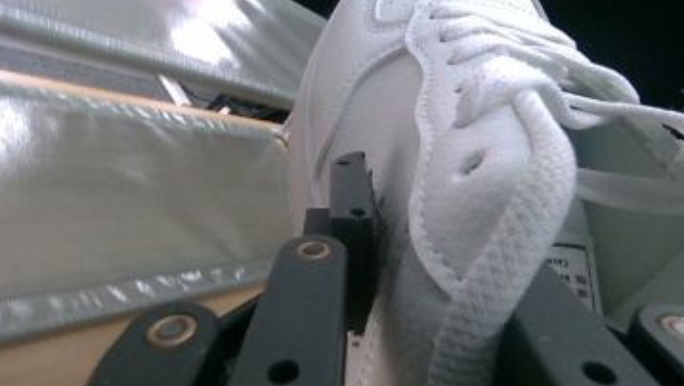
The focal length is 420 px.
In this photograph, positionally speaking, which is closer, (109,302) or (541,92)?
(541,92)

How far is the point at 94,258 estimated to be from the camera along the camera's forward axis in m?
0.320

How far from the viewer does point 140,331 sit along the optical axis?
0.199 feet

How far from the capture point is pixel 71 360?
262mm

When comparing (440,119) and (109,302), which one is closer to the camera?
(440,119)

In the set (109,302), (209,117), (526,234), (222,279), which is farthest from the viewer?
(209,117)

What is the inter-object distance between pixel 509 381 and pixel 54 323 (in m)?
0.299

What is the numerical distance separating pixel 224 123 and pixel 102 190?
249mm

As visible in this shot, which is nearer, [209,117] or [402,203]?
[402,203]

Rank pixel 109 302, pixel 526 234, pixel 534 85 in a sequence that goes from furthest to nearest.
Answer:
pixel 109 302
pixel 534 85
pixel 526 234

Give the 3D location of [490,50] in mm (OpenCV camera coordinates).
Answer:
(35, -34, 97)

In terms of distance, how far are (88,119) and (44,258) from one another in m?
0.189

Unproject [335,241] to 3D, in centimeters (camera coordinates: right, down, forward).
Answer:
(-0.1, 0.9, 7.9)

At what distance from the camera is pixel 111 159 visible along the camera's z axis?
0.410m

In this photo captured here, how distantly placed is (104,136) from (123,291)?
189 millimetres

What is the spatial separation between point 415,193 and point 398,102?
0.037 metres

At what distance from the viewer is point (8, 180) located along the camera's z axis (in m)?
0.328

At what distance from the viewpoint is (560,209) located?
64mm

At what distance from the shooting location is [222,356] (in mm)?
63

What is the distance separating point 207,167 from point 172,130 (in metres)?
0.064

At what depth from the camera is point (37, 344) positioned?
0.258m

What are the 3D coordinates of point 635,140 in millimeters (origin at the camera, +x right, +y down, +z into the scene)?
(72, -13, 98)

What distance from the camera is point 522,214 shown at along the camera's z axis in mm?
63
